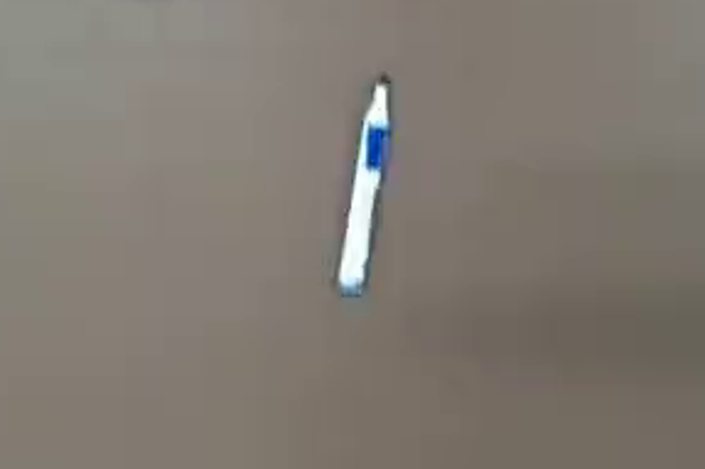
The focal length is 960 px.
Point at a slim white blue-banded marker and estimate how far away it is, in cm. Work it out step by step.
Pixel: (379, 124)
Edges: (348, 296), (385, 78)
Span in pixels = sqrt((385 - 348)^2 + (296 - 78)^2) = 221 px
Physical span ≈ 13.6 cm
Distance from the camera = focal length * physical span / span in pixels = 960 * 13.6 / 221 = 59.1 cm
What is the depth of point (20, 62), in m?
0.592
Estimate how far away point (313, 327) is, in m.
0.604
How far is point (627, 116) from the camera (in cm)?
58.1
